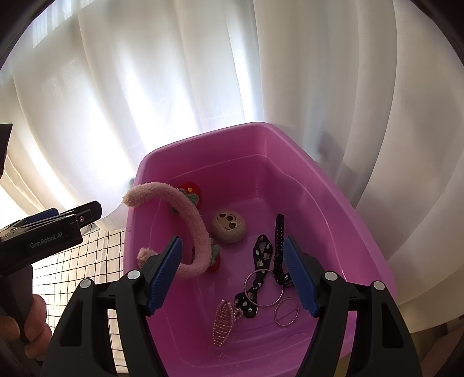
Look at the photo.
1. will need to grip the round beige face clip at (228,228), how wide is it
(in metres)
approximately 0.067 m
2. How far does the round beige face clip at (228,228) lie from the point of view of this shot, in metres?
approximately 0.343 m
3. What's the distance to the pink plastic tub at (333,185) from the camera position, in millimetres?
approximately 197 mm
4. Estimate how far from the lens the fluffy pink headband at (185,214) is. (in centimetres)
approximately 30.1 cm
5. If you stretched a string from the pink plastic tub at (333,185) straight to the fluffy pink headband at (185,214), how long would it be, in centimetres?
approximately 23.4 cm
